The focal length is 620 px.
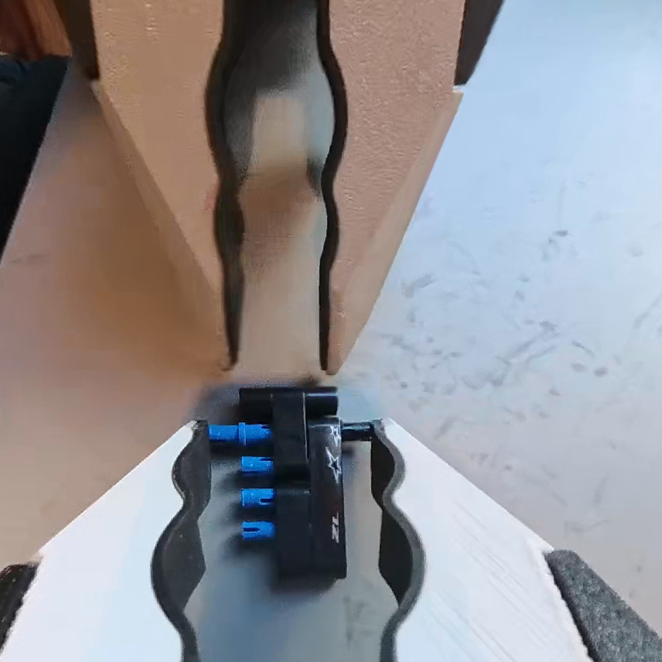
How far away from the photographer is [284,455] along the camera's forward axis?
144 millimetres

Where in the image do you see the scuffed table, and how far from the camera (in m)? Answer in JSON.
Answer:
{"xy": [639, 392], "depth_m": 0.171}

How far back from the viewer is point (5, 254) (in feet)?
0.555

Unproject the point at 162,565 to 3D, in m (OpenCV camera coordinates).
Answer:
(-0.026, 0.036, 0.086)

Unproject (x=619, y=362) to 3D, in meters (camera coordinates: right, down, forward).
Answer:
(0.076, 0.013, 0.174)

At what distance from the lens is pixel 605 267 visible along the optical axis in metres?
0.187

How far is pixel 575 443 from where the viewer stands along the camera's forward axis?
0.534 feet

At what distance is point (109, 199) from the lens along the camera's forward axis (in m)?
0.180

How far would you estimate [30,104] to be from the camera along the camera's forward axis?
13.23 inches

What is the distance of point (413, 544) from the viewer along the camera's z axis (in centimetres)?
9.3

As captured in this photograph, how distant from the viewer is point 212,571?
0.454 ft
